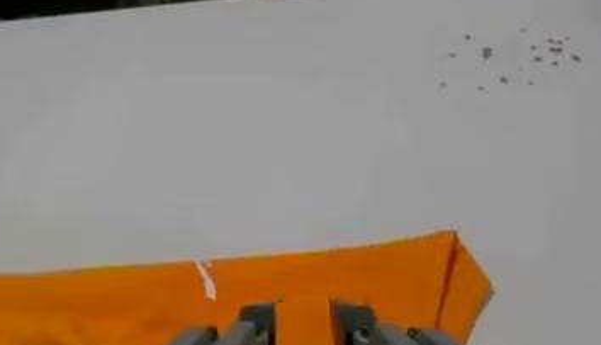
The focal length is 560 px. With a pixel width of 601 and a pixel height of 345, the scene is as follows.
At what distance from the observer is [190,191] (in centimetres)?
42.5

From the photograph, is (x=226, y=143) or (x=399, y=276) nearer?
(x=399, y=276)

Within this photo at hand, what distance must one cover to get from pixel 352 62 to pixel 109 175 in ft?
0.784

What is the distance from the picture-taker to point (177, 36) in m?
0.609

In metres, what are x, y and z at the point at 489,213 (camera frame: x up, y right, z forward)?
(-0.027, 0.122, 0.364)

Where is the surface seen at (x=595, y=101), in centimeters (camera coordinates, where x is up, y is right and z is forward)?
(5.3, 22.1, 42.6)

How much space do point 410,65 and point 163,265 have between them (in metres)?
0.278

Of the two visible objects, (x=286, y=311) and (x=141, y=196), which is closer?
(x=286, y=311)

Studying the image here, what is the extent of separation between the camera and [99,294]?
36.2 centimetres

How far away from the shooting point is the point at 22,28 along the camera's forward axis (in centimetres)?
69.7

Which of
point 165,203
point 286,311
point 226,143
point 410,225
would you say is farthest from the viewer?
point 226,143

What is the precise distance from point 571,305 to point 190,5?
52.5cm

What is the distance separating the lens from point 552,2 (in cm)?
53.5

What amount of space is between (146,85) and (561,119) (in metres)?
0.370

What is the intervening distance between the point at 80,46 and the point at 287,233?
39.7cm

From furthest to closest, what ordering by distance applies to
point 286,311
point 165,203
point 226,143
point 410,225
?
point 226,143 > point 165,203 > point 410,225 > point 286,311

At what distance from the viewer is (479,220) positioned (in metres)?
0.361

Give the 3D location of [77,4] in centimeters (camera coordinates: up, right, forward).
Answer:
(65.1, -86.8, 212.5)

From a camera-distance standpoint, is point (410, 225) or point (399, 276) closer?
point (399, 276)

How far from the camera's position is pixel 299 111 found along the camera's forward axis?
0.475 metres

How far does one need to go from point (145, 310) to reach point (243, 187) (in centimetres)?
11.8

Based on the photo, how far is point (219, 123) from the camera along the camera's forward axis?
48.1 centimetres

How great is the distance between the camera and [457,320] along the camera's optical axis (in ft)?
1.011
